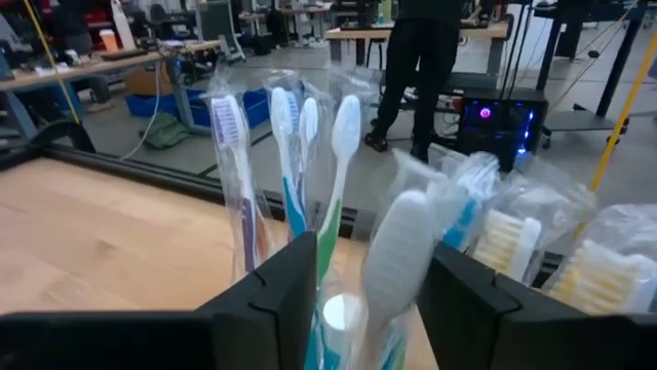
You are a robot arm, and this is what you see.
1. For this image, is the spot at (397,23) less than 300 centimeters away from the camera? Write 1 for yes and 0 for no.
1
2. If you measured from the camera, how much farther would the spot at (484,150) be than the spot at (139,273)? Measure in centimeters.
188 centimeters
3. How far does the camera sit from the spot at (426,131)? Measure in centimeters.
244 centimeters
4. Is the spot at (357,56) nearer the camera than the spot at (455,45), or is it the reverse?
The spot at (455,45)
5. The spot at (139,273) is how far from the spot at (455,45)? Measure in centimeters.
223 centimeters
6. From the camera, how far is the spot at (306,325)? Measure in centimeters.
8 centimeters
